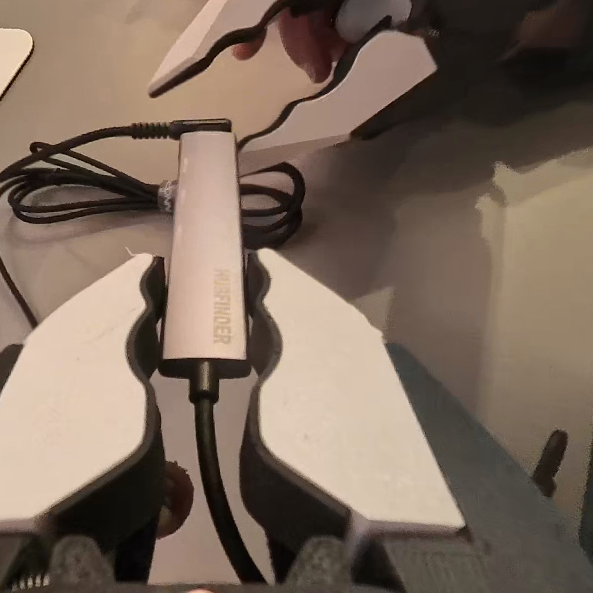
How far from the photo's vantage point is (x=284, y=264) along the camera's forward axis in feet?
0.387

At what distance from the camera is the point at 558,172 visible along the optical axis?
0.269m

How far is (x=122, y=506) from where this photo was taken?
6.6cm

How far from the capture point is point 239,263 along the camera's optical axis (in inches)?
5.02

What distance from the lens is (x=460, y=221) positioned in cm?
26.1

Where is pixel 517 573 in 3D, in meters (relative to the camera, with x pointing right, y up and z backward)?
(0.025, -0.033, -0.063)

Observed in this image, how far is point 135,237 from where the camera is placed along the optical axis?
27.1 centimetres

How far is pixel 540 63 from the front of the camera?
0.292 meters

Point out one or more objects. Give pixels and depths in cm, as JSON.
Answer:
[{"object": "grey USB hub", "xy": [205, 232], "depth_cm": 13.3}]

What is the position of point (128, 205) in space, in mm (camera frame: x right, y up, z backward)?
(-106, 57, -275)

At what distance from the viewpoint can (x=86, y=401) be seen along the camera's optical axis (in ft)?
0.243
